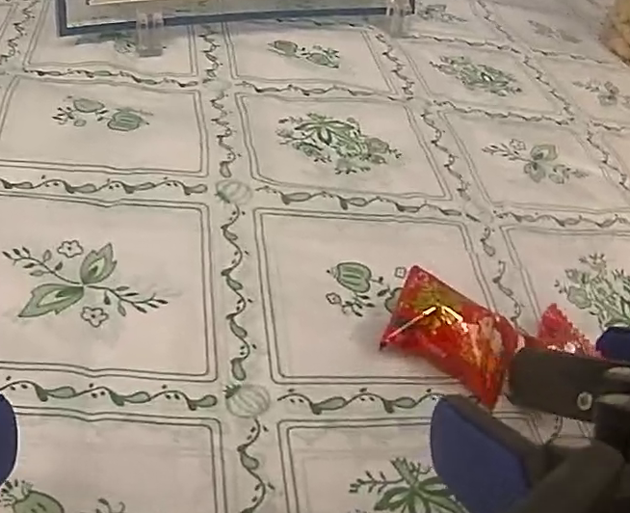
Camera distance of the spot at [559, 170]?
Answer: 33.6 cm
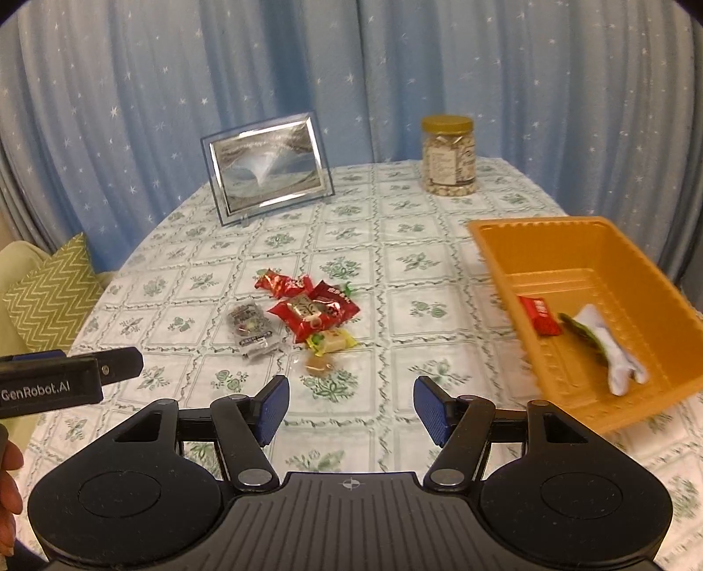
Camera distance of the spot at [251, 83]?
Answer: 65.6 cm
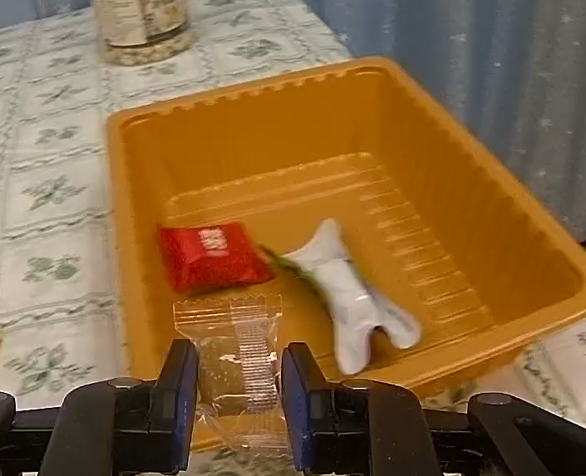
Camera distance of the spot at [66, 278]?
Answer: 38.5 cm
